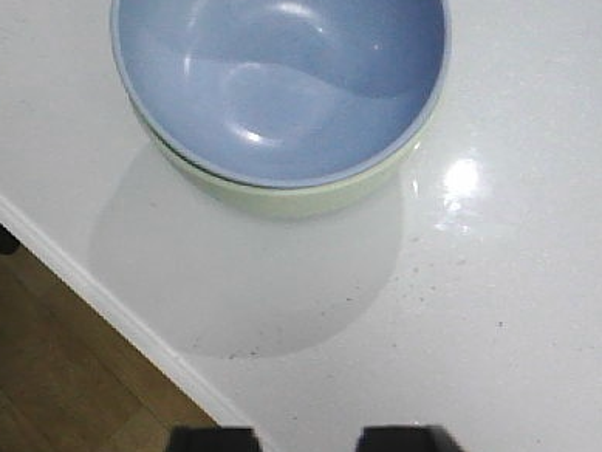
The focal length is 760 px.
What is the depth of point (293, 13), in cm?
35.8
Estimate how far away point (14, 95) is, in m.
0.388
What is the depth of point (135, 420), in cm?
111.1
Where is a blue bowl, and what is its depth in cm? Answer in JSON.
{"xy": [282, 50], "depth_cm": 35.8}
